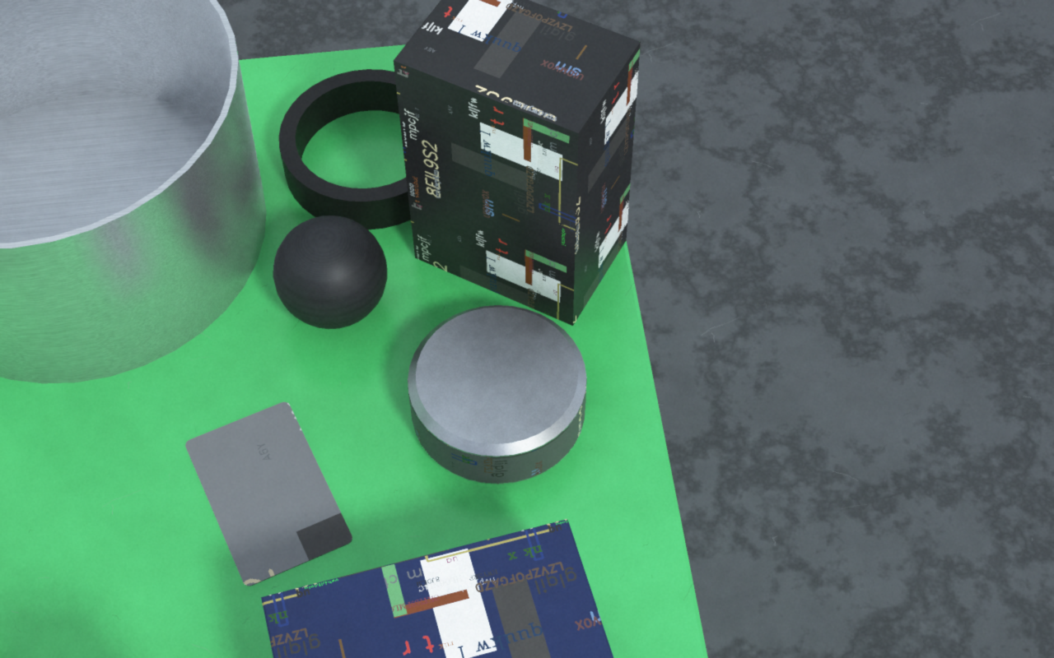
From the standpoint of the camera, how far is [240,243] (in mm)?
803

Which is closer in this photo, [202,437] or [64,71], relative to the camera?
[202,437]

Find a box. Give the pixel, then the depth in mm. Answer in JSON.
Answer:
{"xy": [518, 148], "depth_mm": 717}

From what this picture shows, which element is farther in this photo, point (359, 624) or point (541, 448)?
point (541, 448)

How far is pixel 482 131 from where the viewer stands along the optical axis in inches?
28.36

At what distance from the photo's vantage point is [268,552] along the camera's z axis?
0.739 meters

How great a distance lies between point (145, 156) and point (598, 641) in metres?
0.399

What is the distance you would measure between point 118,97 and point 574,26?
306mm

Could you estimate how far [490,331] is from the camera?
767mm

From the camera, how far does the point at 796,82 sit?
1807mm

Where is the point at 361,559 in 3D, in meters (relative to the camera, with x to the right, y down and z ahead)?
(-0.077, 0.107, 0.738)

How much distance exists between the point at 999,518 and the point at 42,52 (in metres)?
1.002

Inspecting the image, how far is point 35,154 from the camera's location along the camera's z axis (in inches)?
34.36

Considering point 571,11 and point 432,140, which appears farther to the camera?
point 571,11

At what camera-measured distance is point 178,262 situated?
757 millimetres

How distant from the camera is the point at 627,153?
2.539 feet

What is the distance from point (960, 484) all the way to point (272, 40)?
0.920 m

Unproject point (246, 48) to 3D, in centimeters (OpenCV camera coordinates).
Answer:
(-32.5, -32.6, 184.4)
